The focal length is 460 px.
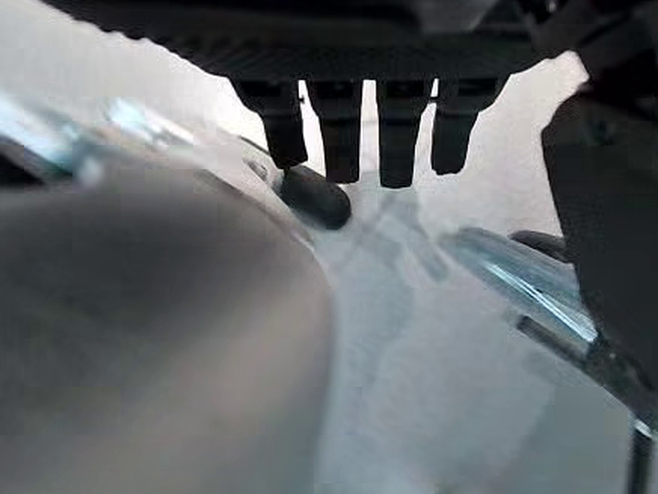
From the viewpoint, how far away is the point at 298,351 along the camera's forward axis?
0.13 meters

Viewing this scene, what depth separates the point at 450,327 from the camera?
628 millimetres

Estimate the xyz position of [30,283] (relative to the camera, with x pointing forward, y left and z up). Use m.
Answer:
(0.099, 0.058, -0.007)

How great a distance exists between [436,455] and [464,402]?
0.09m

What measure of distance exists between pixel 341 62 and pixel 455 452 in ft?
2.27

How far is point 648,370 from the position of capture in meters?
0.07

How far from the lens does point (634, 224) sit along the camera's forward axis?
2.21 inches

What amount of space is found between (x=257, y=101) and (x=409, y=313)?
0.54 metres

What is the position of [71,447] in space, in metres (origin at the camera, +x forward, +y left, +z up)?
(0.084, 0.043, -0.034)

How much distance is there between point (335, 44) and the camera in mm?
68

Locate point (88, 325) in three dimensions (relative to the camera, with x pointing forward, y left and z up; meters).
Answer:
(0.100, 0.048, -0.016)

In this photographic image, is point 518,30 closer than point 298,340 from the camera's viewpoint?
Yes

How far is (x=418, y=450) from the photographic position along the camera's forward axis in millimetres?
659

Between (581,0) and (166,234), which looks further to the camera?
(166,234)

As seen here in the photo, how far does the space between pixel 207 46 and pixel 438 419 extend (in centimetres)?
66.7

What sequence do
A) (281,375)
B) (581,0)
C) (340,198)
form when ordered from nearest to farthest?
(581,0) < (281,375) < (340,198)

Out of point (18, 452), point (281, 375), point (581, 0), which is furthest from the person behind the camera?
point (281, 375)

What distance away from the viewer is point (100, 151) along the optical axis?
0.511 ft

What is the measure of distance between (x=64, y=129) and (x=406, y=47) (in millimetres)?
138

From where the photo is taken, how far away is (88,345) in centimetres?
9.7

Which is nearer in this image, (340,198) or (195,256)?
(195,256)

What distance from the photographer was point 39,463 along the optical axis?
81 mm

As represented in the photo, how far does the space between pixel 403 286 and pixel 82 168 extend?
51.0 centimetres
